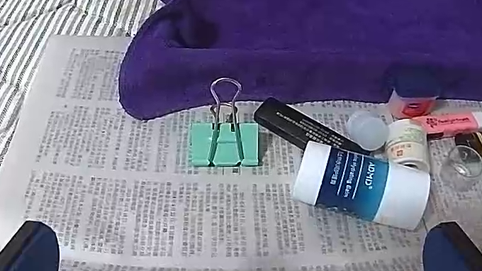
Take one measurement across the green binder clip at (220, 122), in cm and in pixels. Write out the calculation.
Physical size ~ 4.0 cm
Opposite edges: (193, 122), (255, 122)
Size in pixels = 255 - 193 = 62 px
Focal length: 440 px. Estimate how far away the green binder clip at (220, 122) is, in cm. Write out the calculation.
Distance from the camera = focal length * physical size / size in pixels = 440 * 4.0 / 62 = 28.4 cm
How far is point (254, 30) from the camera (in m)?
0.36
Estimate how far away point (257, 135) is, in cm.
27.6
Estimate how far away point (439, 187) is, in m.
0.26
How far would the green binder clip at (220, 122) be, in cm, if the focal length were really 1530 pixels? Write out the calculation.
Distance from the camera = focal length * physical size / size in pixels = 1530 * 4.0 / 62 = 98.7 cm
